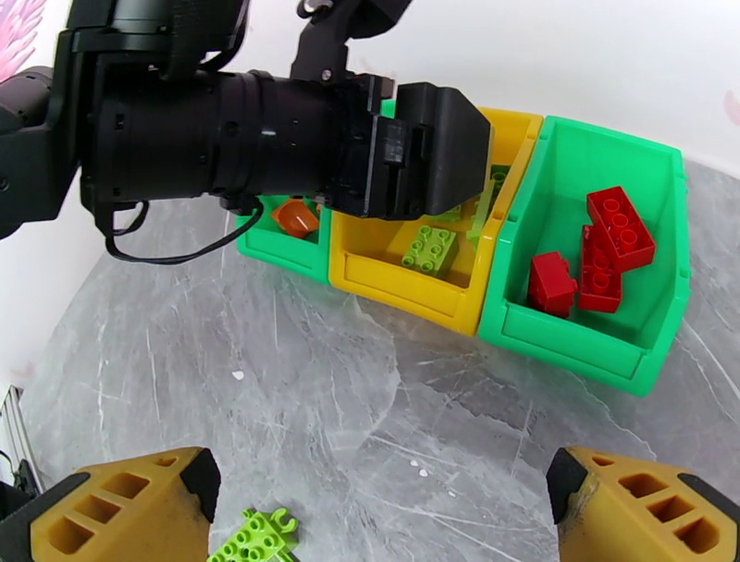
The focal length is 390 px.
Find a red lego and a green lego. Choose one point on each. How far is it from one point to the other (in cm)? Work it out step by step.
Red lego: at (625, 237), depth ≈ 22.8 cm
Green lego: at (430, 254), depth ≈ 29.3 cm
Offset in the image plane ≈ 13.4 cm
Depth offset = 29.3 − 22.8 = 6.5 cm
Total distance = √(offset in the image plane² + depth offset²) = √(13.4² + 6.5²) = 14.9 cm
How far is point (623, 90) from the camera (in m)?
0.32
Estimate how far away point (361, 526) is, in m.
0.21
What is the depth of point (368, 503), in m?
0.22
